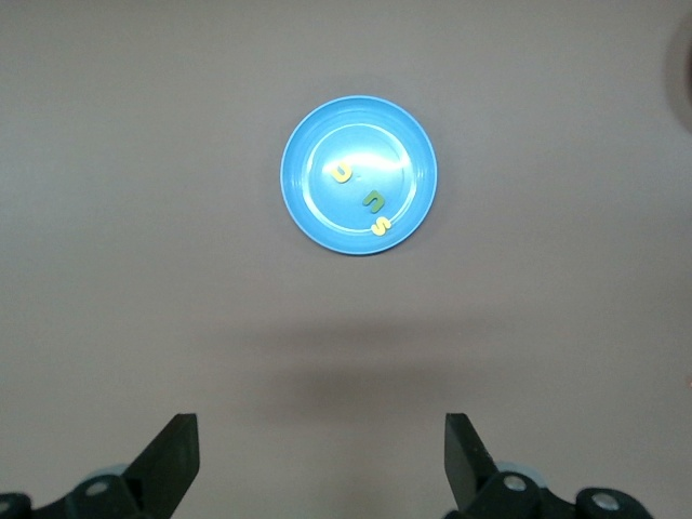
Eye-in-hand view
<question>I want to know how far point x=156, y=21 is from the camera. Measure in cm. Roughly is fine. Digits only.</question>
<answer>54</answer>
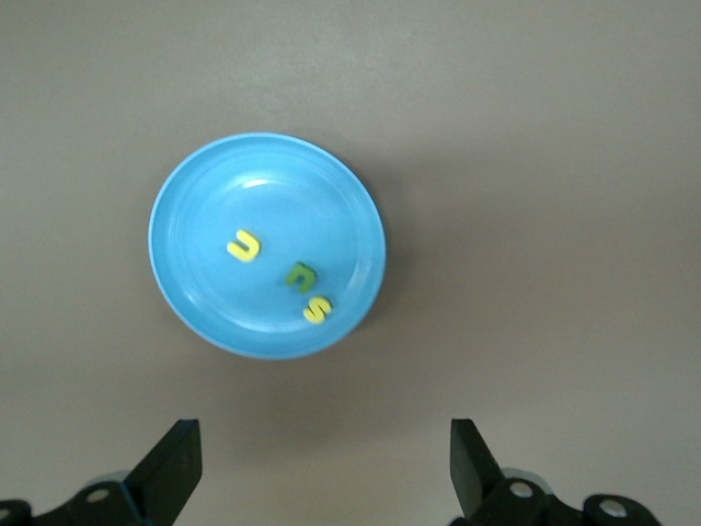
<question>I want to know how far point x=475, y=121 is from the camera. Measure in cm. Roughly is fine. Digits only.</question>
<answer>35</answer>
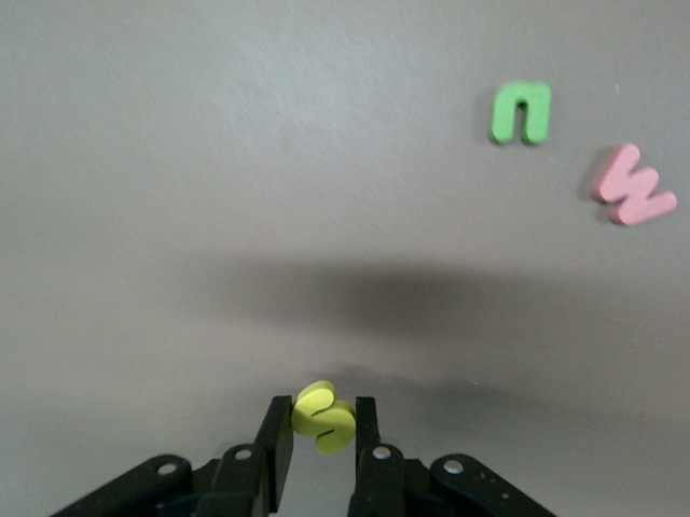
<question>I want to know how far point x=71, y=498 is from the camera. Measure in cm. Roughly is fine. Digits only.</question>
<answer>23</answer>
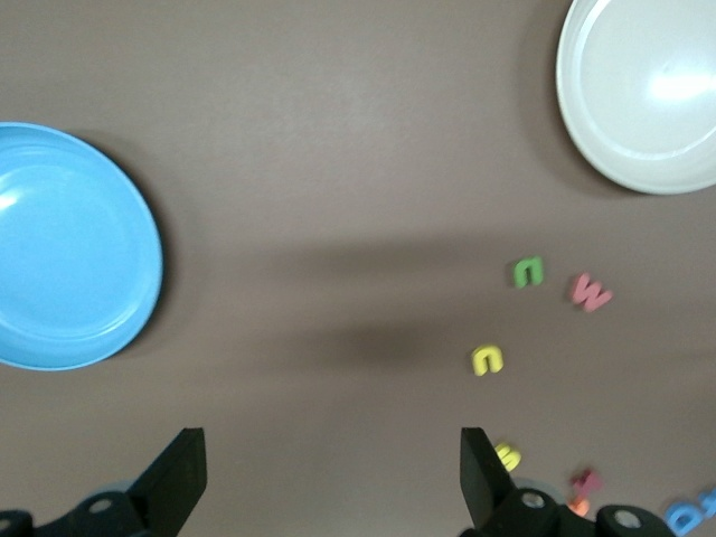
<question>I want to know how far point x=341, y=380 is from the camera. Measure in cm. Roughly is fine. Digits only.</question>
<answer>40</answer>
